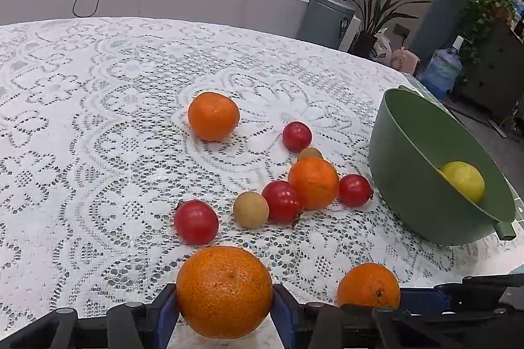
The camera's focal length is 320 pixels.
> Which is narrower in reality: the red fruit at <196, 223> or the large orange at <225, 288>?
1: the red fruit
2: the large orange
1
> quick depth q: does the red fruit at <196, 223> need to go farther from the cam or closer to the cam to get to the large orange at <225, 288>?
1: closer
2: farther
1
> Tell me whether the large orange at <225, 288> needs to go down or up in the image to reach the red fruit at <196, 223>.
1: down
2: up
2
